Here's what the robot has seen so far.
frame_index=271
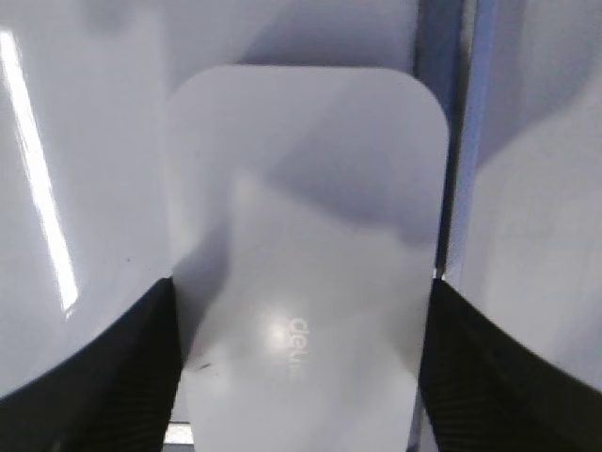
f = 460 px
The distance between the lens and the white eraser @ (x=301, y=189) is 0.100m.
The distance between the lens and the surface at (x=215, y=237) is 0.104m.
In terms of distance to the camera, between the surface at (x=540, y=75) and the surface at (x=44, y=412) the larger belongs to the surface at (x=540, y=75).
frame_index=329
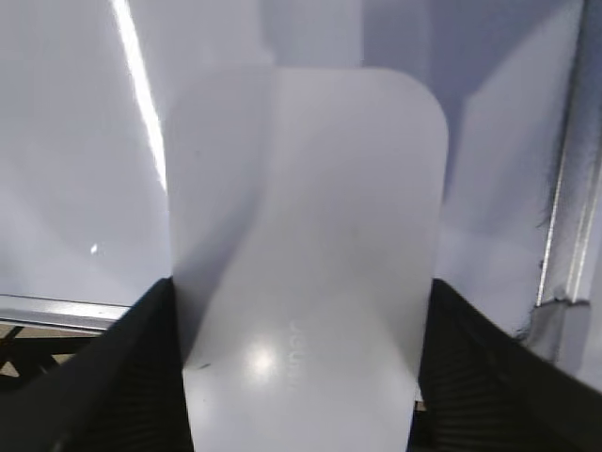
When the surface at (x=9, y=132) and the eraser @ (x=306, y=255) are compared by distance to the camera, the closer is the eraser @ (x=306, y=255).
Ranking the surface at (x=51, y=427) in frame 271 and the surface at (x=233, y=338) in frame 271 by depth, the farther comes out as the surface at (x=233, y=338) in frame 271.
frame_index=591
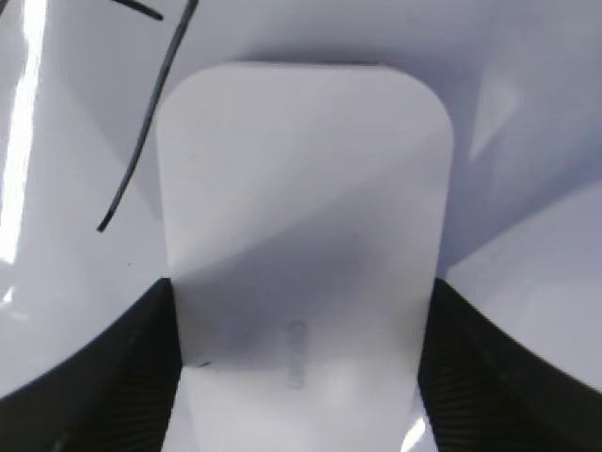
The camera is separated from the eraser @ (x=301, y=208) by 0.101m.
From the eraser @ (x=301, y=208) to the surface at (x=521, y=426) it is 0.056m.
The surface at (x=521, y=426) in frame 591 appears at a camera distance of 0.066m.
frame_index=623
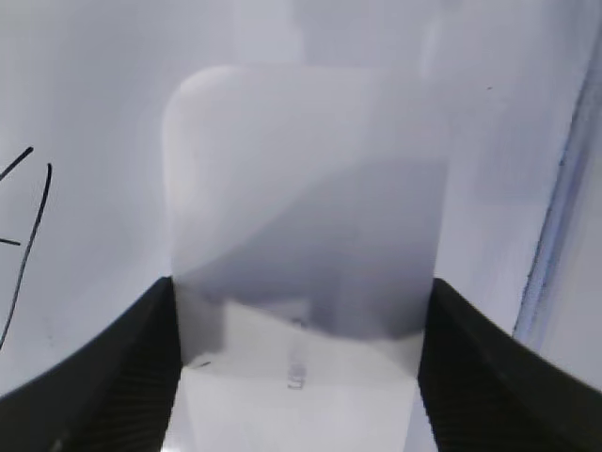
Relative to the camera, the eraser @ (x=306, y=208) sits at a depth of 0.102m.
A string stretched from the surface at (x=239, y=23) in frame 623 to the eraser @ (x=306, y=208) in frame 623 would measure 0.188m.
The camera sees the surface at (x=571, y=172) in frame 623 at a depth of 0.274m.
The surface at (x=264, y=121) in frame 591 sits 0.095m from the camera.
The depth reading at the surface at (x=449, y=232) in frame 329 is 0.188m.
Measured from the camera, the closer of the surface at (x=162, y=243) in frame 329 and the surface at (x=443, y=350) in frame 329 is the surface at (x=443, y=350) in frame 329.
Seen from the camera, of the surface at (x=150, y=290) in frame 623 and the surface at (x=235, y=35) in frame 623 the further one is the surface at (x=235, y=35) in frame 623.
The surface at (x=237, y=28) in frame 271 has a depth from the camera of 0.118m.
